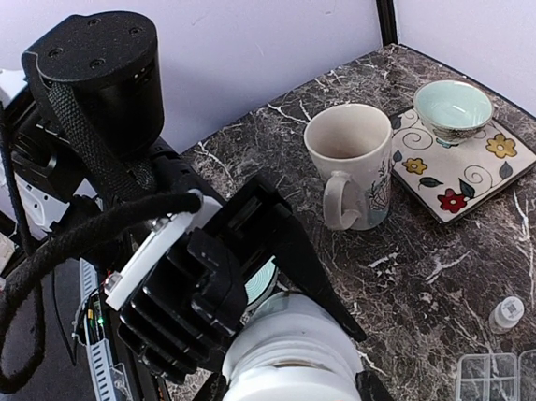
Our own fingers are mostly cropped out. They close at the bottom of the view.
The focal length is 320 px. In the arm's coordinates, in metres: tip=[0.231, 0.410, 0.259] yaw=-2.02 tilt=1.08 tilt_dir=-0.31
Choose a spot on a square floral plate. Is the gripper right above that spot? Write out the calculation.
Square floral plate: at (452, 178)
Where the gripper would land: (291, 387)
Offset right in the picture: about 0.166 m
Offset up in the picture: about 0.273 m
Picture right, in the arm's axes = (cos(yaw), sin(yaw)) = (cos(-2.02), sin(-2.02)) = (-0.434, -0.901)
Picture up, in the arm's axes = (-sin(yaw), cos(yaw)) = (0.901, -0.434)
Move = offset right * picture right + offset up * picture up = 0.166 * (-0.434, -0.901) + 0.273 * (0.901, -0.434) = (0.174, -0.268) m
Target = tip + move = (0.231, 0.410) + (0.174, -0.268) = (0.405, 0.142) m
Length of the move = sqrt(0.174^2 + (-0.268)^2) = 0.320 m
Lined up (within 0.02 m)? 0.320 >= 0.02, so no
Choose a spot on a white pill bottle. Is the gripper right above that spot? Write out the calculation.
White pill bottle: at (292, 365)
Where the gripper would land: (291, 387)
Offset right in the picture: about 0.006 m
Offset up in the picture: about 0.003 m
Picture right, in the arm's axes = (cos(yaw), sin(yaw)) = (cos(-2.02), sin(-2.02)) = (-0.434, -0.901)
Picture up, in the arm's axes = (-sin(yaw), cos(yaw)) = (0.901, -0.434)
Move = offset right * picture right + offset up * picture up = 0.006 * (-0.434, -0.901) + 0.003 * (0.901, -0.434) = (0.000, -0.007) m
Target = tip + move = (0.231, 0.410) + (0.000, -0.007) = (0.231, 0.403) m
Length of the move = sqrt(0.000^2 + (-0.007)^2) = 0.007 m
Lined up (within 0.02 m)? 0.007 < 0.02, so yes
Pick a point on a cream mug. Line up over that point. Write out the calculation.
Cream mug: at (348, 136)
Where the gripper would land: (291, 387)
Offset right in the picture: about 0.030 m
Offset up in the picture: about 0.279 m
Picture right, in the arm's axes = (cos(yaw), sin(yaw)) = (cos(-2.02), sin(-2.02)) = (-0.434, -0.901)
Picture up, in the arm's axes = (-sin(yaw), cos(yaw)) = (0.901, -0.434)
Move = offset right * picture right + offset up * picture up = 0.030 * (-0.434, -0.901) + 0.279 * (0.901, -0.434) = (0.238, -0.148) m
Target = tip + move = (0.231, 0.410) + (0.238, -0.148) = (0.469, 0.262) m
Length of the move = sqrt(0.238^2 + (-0.148)^2) = 0.280 m
Already lined up (within 0.02 m)? 0.280 >= 0.02, so no
